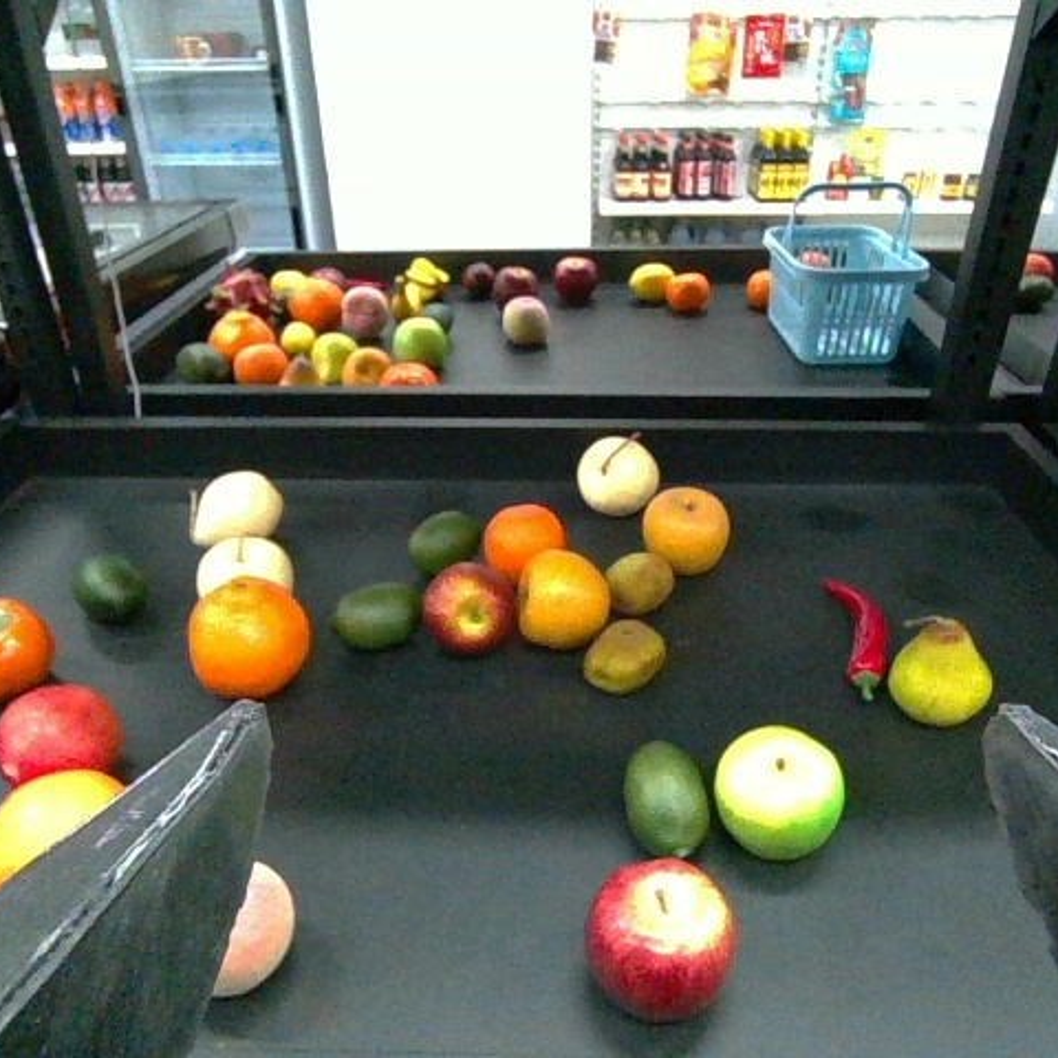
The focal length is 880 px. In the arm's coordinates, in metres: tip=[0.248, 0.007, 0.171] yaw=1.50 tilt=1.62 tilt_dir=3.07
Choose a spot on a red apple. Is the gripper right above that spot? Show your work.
Red apple: at (660, 937)
Going straight down, the gripper lands: below the image
Offset right in the image: about 0.041 m
Offset up in the image: about 0.243 m
Image right, in the arm's axes = (cos(yaw), sin(yaw)) = (cos(1.50), sin(1.50)) = (0.071, 0.997)
Image up, in the arm's axes = (-sin(yaw), cos(yaw)) = (-0.997, 0.071)
Move = offset right * image right + offset up * image up = 0.041 * (0.071, 0.997) + 0.243 * (-0.997, 0.071) = (-0.239, 0.058) m
New position = tip + move = (0.248, 0.007) + (-0.239, 0.058) = (0.009, 0.065) m
Length of the move = sqrt((-0.239)^2 + 0.058^2) = 0.246 m
Lined up (within 0.02 m)? 0.246 >= 0.02, so no
